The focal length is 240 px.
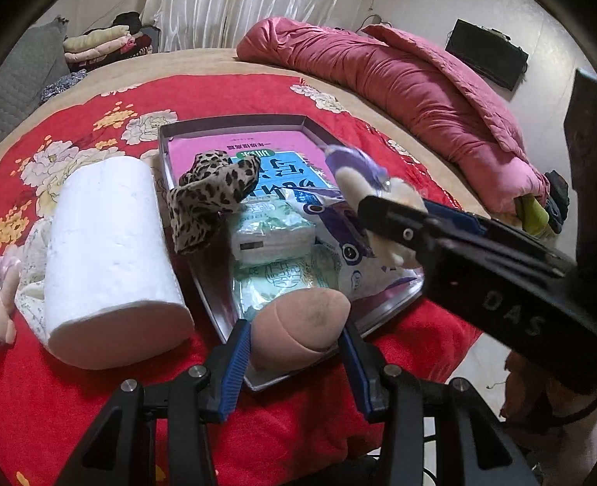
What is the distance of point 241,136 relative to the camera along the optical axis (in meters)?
0.30

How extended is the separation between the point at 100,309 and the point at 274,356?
8.2 centimetres

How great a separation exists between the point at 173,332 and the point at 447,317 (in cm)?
22.7

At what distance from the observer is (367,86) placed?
67.0cm

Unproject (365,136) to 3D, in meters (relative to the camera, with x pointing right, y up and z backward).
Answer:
(0.128, 0.205, -0.411)

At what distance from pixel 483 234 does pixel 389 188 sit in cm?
6.6

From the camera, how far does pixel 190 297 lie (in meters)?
0.15

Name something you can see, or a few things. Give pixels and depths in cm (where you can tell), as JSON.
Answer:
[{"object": "white paper roll", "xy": [108, 260], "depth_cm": 8.4}, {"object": "grey tray", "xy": [236, 122], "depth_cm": 29.6}, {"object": "leopard-print cloth", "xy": [209, 198], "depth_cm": 10.9}, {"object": "small pink plush", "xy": [0, 299]}, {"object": "printed bag", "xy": [353, 253], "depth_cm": 15.4}, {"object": "pink quilt", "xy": [415, 89], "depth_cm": 51.7}]

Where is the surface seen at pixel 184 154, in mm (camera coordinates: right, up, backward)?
(-136, 109, -248)

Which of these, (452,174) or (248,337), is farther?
(452,174)

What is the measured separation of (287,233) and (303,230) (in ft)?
0.04

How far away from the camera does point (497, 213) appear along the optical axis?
0.42 m

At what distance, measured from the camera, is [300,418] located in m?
0.12

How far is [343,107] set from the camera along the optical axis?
1.773ft

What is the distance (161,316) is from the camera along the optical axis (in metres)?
0.10

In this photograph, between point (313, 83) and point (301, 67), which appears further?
point (301, 67)

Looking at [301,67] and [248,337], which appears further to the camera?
[301,67]

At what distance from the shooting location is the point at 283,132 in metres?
0.34
